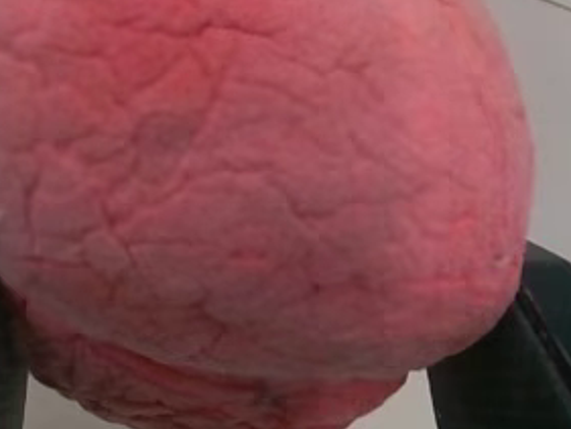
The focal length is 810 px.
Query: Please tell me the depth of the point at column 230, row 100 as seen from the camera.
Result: 60 mm
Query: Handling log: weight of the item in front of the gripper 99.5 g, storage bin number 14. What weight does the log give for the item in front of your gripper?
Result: The log gives its weight as 99.5 g.
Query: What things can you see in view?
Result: I can see a wrinkled pinkish-red object, dark gripper fingers and a pale background.
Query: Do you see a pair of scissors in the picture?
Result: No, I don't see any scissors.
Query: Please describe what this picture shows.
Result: A close-up of a rounded, wrinkled pinkish-red object fills most of the view, with dark gripper fingers at the lower edges and a pale surface behind.
